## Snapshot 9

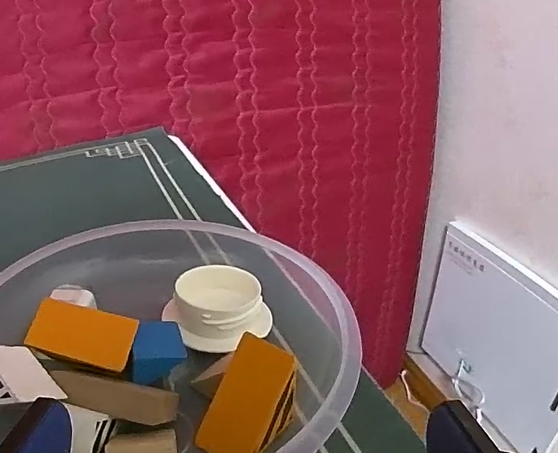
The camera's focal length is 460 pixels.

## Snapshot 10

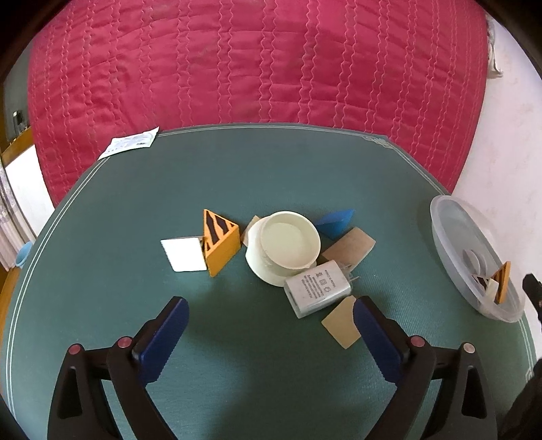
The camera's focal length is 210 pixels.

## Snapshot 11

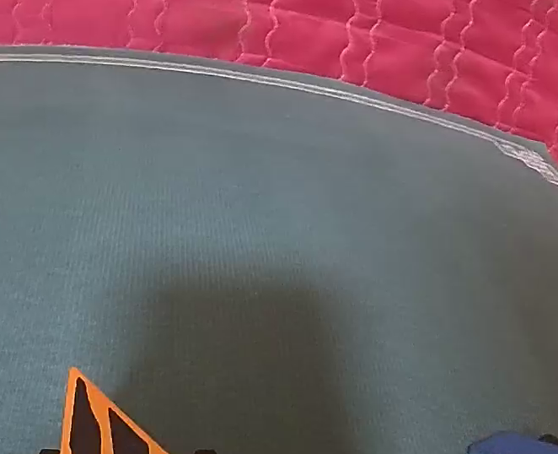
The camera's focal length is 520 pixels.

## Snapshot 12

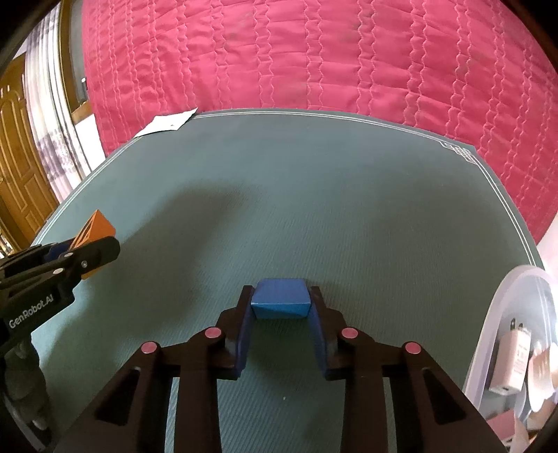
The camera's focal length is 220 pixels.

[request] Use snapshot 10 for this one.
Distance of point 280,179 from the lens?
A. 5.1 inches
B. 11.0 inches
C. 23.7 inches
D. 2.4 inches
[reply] B
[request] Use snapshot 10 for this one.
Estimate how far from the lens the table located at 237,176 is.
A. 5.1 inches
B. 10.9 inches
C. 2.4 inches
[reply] B
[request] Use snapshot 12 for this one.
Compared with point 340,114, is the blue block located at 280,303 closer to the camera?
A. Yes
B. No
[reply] A
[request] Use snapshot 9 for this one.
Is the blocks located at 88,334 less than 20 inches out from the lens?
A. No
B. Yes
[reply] B
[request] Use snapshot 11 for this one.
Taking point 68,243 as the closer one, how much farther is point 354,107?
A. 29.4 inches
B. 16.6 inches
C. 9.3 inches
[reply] C
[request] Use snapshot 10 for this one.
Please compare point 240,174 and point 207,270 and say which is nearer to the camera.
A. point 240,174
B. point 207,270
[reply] B
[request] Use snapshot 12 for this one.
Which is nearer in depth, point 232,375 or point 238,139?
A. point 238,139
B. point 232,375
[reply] B
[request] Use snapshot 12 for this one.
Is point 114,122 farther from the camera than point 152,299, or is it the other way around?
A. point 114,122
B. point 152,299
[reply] A
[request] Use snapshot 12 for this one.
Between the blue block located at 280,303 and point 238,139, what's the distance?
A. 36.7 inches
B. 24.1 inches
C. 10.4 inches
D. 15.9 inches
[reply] C
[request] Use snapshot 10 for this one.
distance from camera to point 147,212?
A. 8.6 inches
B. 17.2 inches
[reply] A
